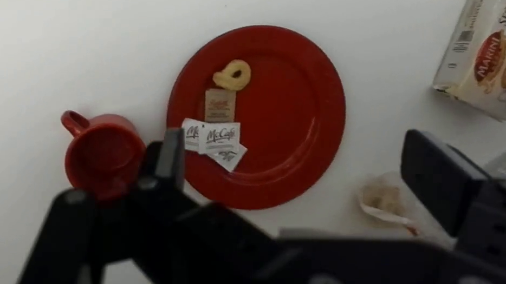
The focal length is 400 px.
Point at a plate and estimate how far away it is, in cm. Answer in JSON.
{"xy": [286, 106], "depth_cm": 57.3}
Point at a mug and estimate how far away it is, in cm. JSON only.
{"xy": [105, 152], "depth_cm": 50.7}
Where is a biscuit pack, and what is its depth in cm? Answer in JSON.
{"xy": [500, 30], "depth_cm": 54.2}
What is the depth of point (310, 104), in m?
0.577
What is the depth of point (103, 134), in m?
0.502
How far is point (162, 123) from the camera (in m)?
0.540
